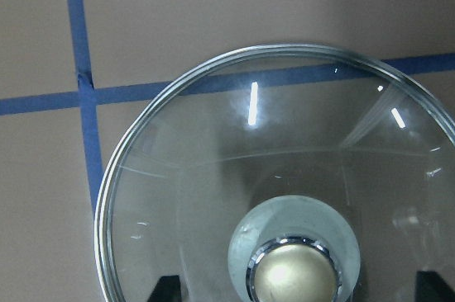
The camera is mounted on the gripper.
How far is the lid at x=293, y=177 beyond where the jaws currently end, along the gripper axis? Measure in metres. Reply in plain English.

Moving straight along its axis, the tool tip reaches the level of the lid at x=293, y=177 after 0.087 metres.

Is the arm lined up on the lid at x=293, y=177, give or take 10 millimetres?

no

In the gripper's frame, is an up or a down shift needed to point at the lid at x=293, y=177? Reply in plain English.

In the end effector's frame, pointing straight at the lid at x=293, y=177 requires the gripper to move up.

